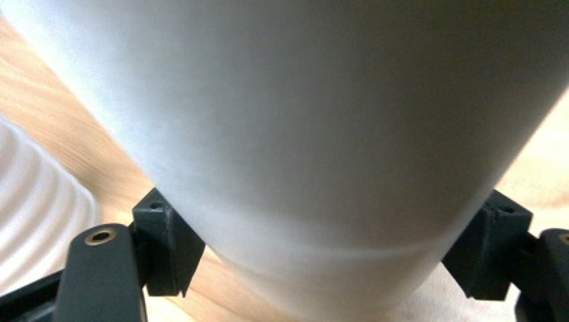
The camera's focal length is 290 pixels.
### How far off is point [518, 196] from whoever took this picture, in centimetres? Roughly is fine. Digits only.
14

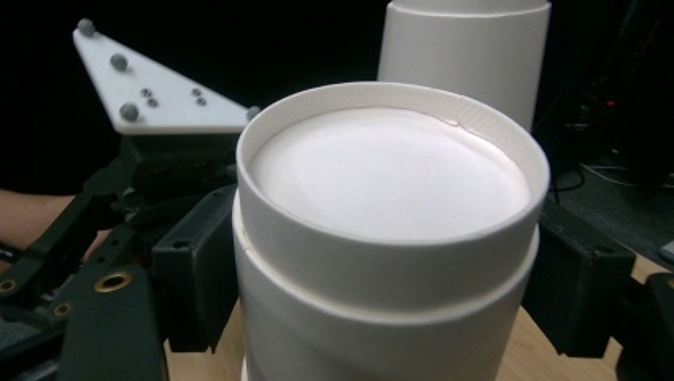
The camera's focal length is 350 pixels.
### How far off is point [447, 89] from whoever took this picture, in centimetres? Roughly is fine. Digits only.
14

